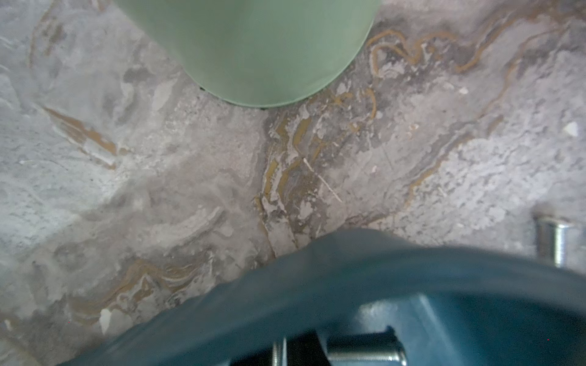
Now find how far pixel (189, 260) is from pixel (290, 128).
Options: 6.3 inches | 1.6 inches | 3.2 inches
3.2 inches
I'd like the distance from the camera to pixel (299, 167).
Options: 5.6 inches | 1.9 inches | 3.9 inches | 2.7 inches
3.9 inches
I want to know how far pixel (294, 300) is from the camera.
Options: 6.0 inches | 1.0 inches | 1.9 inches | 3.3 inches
3.3 inches
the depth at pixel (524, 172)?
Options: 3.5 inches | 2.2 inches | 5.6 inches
3.5 inches
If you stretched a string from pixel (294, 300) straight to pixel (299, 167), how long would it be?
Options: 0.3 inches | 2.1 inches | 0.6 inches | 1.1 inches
2.1 inches
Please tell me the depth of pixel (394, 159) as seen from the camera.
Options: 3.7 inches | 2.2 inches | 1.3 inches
3.7 inches
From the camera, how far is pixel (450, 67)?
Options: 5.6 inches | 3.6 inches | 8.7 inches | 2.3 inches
3.6 inches
